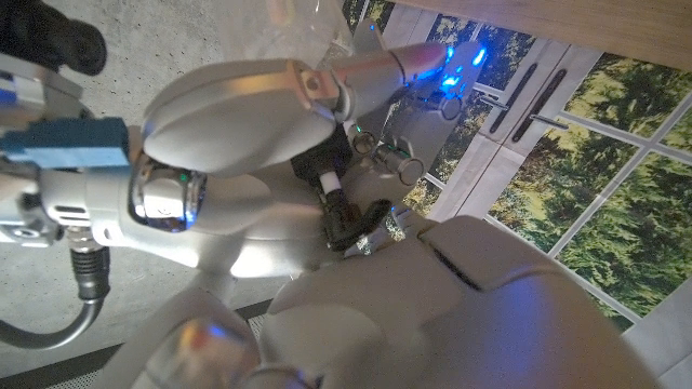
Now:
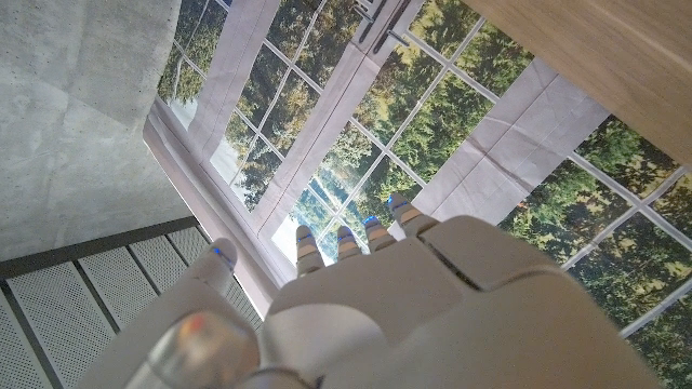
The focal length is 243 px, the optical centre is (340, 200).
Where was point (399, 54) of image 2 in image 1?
[553, 139]
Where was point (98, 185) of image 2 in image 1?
hidden
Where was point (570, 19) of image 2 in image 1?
out of view
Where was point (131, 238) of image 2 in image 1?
[250, 313]
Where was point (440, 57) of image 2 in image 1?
[630, 137]
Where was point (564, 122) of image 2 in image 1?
out of view
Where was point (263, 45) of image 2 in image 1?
hidden
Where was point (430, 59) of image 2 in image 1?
[611, 141]
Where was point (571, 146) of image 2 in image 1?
out of view
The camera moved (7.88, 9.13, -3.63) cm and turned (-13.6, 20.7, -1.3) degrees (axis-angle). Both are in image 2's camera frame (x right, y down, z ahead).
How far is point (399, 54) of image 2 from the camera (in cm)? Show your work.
In image 1: (553, 139)
Lens distortion: small, but non-square pixels can throw off triangulation
Estimated depth ~ 52.7 cm
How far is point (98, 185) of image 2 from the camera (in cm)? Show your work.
In image 1: hidden, so can't triangulate
Estimated depth ~ 106.7 cm
